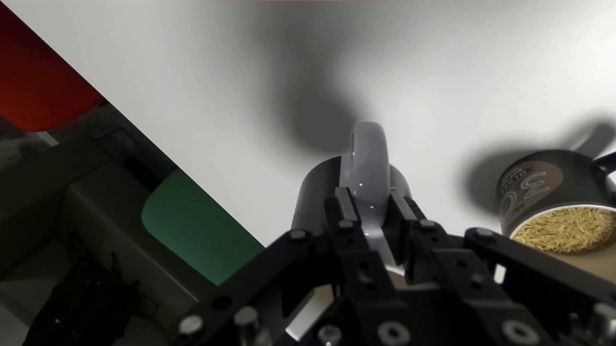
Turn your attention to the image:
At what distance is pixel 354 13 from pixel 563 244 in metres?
0.29

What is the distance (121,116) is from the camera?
1596mm

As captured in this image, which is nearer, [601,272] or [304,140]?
[601,272]

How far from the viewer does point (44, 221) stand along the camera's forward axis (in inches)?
54.08

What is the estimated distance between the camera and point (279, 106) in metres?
0.38

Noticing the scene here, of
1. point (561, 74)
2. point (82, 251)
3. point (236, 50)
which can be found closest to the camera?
point (561, 74)

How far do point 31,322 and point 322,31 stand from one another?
6.271ft

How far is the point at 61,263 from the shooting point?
158.2cm

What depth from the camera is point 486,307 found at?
0.265 ft

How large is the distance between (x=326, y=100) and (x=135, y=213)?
127.1 cm

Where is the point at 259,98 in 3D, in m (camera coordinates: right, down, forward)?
(-0.051, -0.087, 0.388)

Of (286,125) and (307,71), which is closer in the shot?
(307,71)

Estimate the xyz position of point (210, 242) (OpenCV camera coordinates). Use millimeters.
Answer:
(-162, 123, 577)

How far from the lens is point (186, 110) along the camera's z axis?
1.439ft

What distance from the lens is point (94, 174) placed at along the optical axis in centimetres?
137.2

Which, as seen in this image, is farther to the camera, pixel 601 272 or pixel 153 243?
pixel 153 243

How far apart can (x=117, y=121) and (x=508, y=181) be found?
173.4 centimetres

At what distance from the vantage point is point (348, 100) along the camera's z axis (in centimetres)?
34.9

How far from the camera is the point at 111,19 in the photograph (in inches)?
16.17

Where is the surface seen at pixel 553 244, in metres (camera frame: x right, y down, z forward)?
(0.233, 0.067, 0.307)

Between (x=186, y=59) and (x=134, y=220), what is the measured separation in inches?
45.44

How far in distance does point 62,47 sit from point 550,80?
58.8 centimetres

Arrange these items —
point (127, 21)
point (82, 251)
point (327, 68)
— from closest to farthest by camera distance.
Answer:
point (327, 68) → point (127, 21) → point (82, 251)
